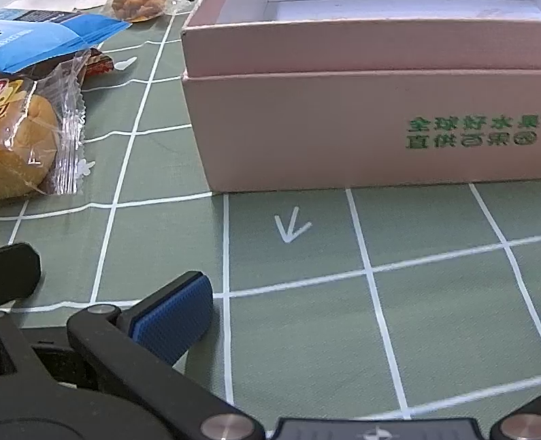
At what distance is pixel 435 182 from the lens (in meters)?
0.18

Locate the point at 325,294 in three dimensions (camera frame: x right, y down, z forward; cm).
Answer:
(1.7, 2.4, 15.9)

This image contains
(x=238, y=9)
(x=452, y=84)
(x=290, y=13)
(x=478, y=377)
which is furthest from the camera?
(x=290, y=13)

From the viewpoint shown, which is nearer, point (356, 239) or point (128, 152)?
point (356, 239)

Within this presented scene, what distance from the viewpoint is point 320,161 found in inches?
7.23

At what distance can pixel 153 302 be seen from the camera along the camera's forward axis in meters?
0.11

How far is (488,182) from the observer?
18.2 centimetres

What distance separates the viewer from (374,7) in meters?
0.31

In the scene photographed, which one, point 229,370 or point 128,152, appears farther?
point 128,152

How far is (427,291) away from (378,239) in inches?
1.07

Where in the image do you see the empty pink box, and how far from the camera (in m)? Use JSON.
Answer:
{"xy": [440, 81], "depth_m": 0.153}

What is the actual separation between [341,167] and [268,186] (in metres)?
0.03

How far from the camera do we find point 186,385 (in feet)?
0.23

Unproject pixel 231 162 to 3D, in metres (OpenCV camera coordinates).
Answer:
(-0.015, -0.021, 0.188)

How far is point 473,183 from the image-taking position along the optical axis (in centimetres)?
18.4

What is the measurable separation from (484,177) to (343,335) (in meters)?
0.09

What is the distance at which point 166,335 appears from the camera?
0.11m

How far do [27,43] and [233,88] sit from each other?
0.14 meters
